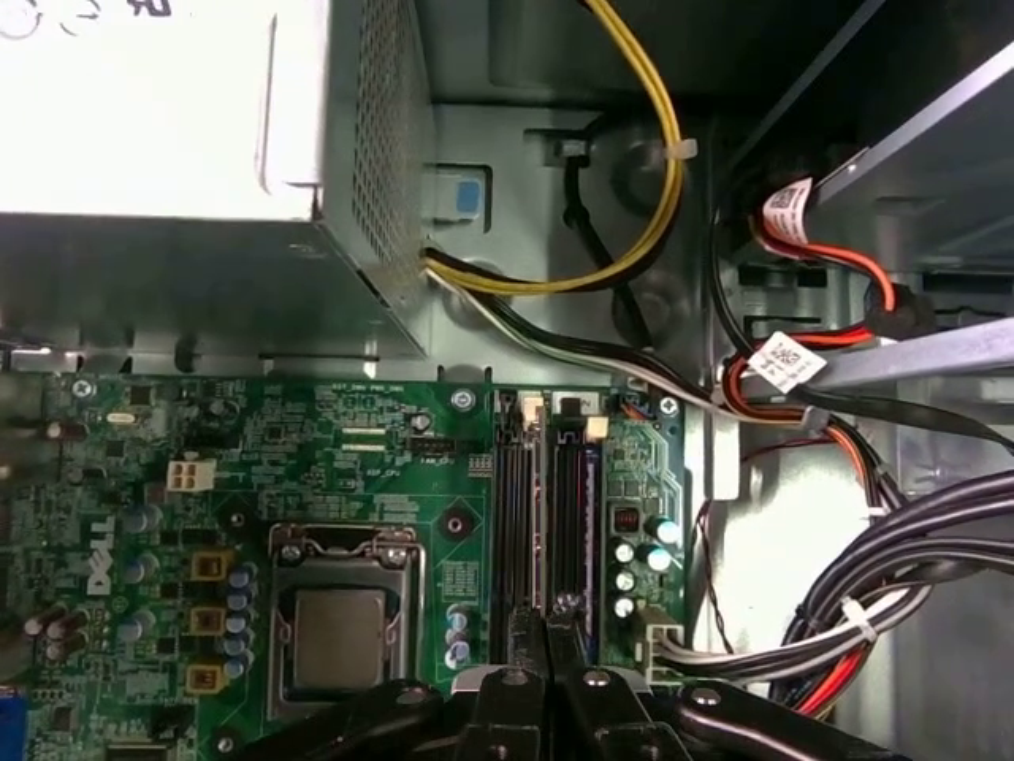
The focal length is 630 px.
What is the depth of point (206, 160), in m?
0.08
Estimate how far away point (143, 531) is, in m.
0.21
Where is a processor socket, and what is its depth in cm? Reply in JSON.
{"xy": [341, 634], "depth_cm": 20.9}
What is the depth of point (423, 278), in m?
0.21
